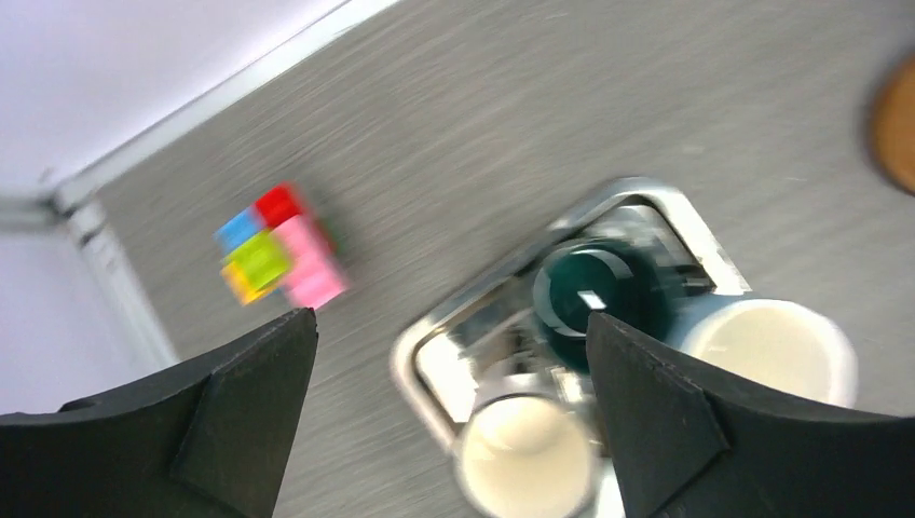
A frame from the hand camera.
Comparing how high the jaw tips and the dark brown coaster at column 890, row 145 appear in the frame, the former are lower.
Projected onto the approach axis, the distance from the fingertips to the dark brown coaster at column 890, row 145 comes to 7.4 in.
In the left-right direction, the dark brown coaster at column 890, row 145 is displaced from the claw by 12.1 in to the right.
